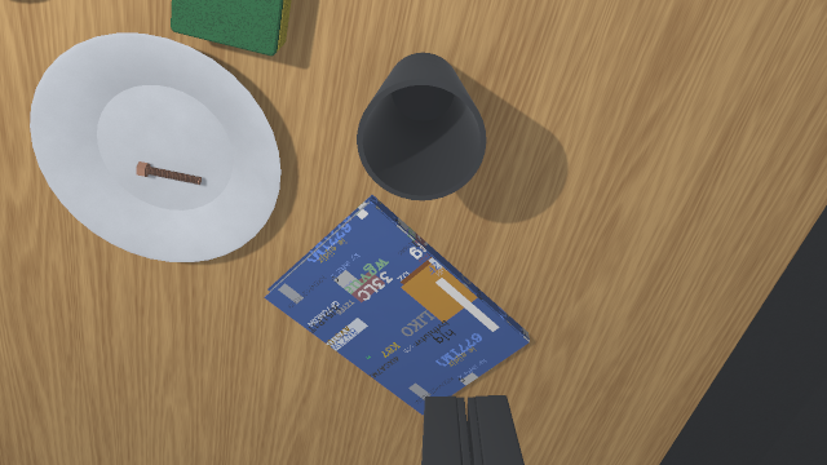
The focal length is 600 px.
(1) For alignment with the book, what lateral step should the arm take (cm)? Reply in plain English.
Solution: Looks like 2.5 centimeters to the left.
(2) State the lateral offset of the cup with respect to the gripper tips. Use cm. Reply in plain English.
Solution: Just about 0.6 centimeters to the left.
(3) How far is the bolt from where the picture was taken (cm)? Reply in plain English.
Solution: Around 40.8 centimeters.
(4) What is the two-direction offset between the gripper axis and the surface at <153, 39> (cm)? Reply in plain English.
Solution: Needs 16.5 centimeters to the left and 2.2 centimeters up to point at the surface at <153, 39>.
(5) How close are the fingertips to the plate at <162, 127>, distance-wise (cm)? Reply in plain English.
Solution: 33.4 centimeters in a straight line.
